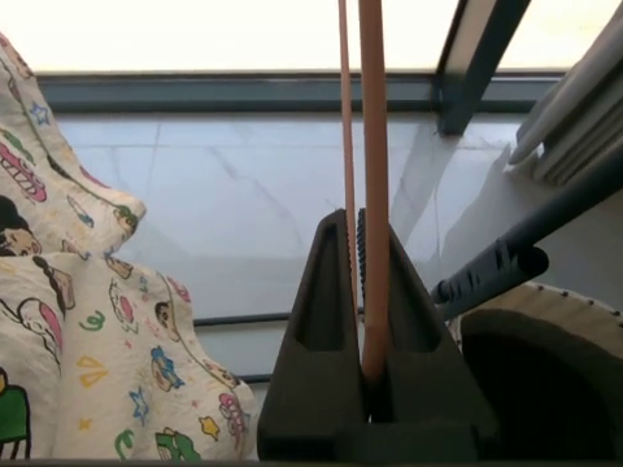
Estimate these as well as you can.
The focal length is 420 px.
Depth estimate for the surface at (432, 191), please. Answer in a sentence.
The camera sees the surface at (432, 191) at a depth of 1022 mm.
Which is closer to the camera if you compare the surface at (146, 309) and the surface at (7, 105)? Answer in a sentence.
Of the surface at (146, 309) and the surface at (7, 105), nearest the camera position is the surface at (7, 105).
Please tell me the depth of the surface at (209, 432) as seen from the camera. Answer in a sentence.
From the viewpoint of this photo, the surface at (209, 432) is 364 mm away.
distance camera the surface at (136, 284)
Answer in a sentence.
The z-distance from the camera to the surface at (136, 284) is 402 mm.
Which object, the surface at (157, 358) or the surface at (470, 127), has more distance to the camera? Answer in a sentence.
Of the pair the surface at (157, 358) and the surface at (470, 127), the one farther out is the surface at (470, 127).
How far do you reckon the surface at (209, 432) is from the surface at (157, 358)? Answer in a sentence.
The surface at (209, 432) and the surface at (157, 358) sit about 79 mm from each other.
Taking depth into account, what's the distance between the surface at (7, 105) and the surface at (470, 127)? Answer in a sentence.
Between the surface at (7, 105) and the surface at (470, 127), the distance is 985 mm.
Any idea how far the surface at (432, 191) is from the surface at (146, 309)? Answer in a sentence.
In the real scene, the surface at (432, 191) and the surface at (146, 309) are separated by 792 mm, point to point.
